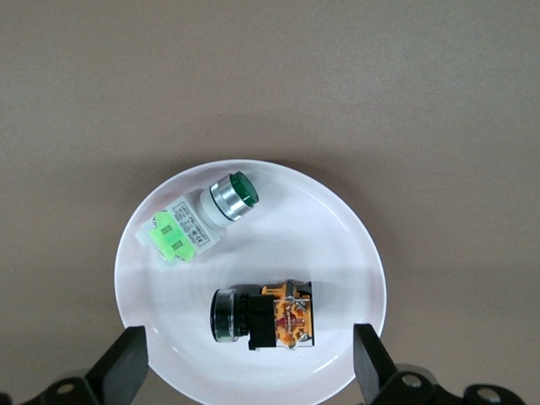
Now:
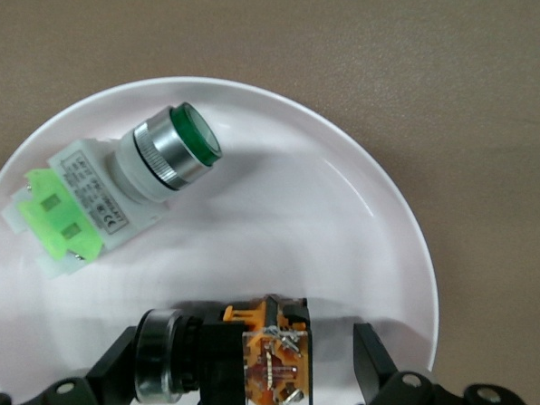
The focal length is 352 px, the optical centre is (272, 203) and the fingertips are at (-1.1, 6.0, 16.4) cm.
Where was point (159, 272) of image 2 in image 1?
[223, 266]
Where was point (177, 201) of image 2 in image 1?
[231, 224]
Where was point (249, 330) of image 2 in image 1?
[277, 298]
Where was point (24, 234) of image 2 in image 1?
[148, 246]
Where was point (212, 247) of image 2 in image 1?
[254, 251]
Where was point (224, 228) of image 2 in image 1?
[260, 240]
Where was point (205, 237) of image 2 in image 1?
[249, 245]
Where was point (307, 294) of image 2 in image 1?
[311, 278]
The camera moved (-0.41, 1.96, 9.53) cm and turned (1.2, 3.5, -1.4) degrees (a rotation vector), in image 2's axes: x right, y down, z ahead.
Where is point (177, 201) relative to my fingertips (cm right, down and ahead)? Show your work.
In image 1: (231, 224)
Lens distortion: small
Without the rotation = (231, 224) rotated by (-1.2, -3.5, 1.4) degrees = (208, 230)
Parallax in x = 208 - 177 = 31 px
Pixels from centre = 208 - 272 = -64 px
Depth = (focal length * move right - pixels from centre * move ahead) / parallax = (352 * (-0.41) - (-64) * 9.53) / 31 = (-144.32 - (-609.92)) / 31 = 465.6 / 31 = 15.0 cm
Right of the camera = (x - centre x) * depth / focal length = (177 - 272) * 15.0 / 352 = -4.0 cm
Down from the camera = (y - centre y) * depth / focal length = (201 - 203) * 15.0 / 352 = -0.1 cm
From the fingertips = (right, down, depth) - fingertips = (-4.0, -0.1, 15.0) - (-1.1, 6.0, 16.4) = (-2.9, -6.1, -1.4) cm
Between the fingers? no
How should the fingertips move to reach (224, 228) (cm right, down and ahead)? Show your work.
In image 1: (260, 240)
Lens distortion: small
Without the rotation = (260, 240) rotated by (-1.2, -3.5, 1.4) degrees = (237, 247)
Parallax in y = 247 - 228 = 19 px
Pixels from centre = 247 - 203 = 44 px
Depth = (focal length * move down - pixels from centre * move ahead) / parallax = (352 * 1.96 - 44 * 9.53) / 19 = (689.92 - 419.32) / 19 = 270.6 / 19 = 14.2 cm
Right of the camera = (x - centre x) * depth / focal length = (224 - 272) * 14.2 / 352 = -1.9 cm
Down from the camera = (y - centre y) * depth / focal length = (228 - 203) * 14.2 / 352 = 1.0 cm
From the fingertips = (right, down, depth) - fingertips = (-1.9, 1.0, 14.2) - (-1.1, 6.0, 16.4) = (-0.8, -5.0, -2.2) cm
Between the fingers? no
